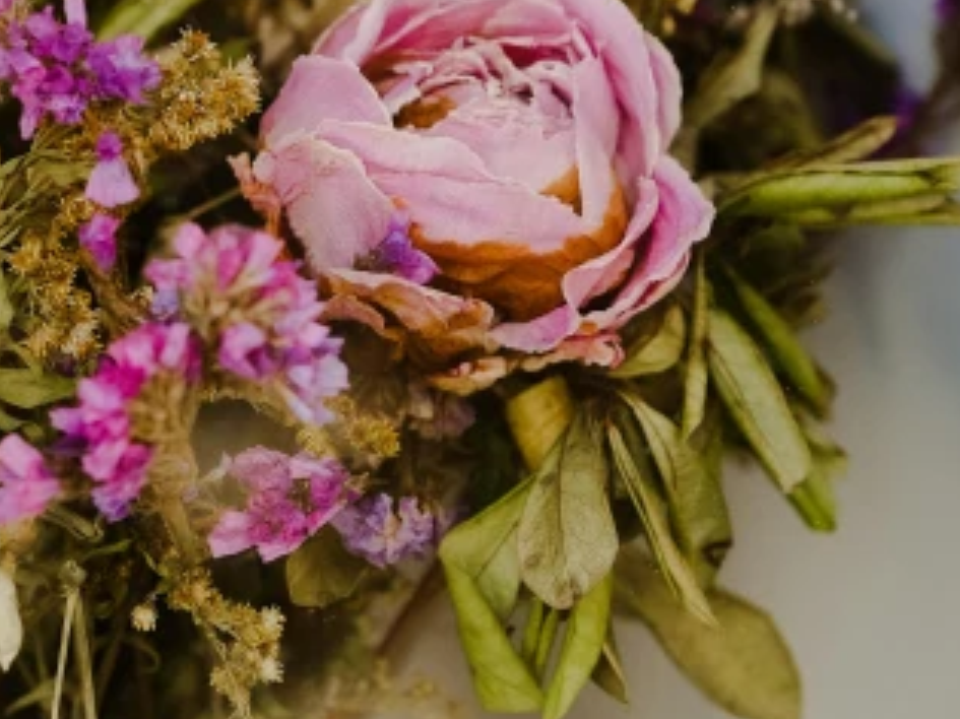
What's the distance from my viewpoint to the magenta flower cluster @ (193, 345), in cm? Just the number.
45.7
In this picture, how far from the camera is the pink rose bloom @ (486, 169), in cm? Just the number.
49.2
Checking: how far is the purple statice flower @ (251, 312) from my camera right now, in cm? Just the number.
45.0
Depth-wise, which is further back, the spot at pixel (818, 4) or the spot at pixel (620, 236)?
spot at pixel (818, 4)
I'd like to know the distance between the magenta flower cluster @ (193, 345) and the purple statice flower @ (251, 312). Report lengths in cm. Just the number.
1.4
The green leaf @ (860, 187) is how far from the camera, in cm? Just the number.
52.8
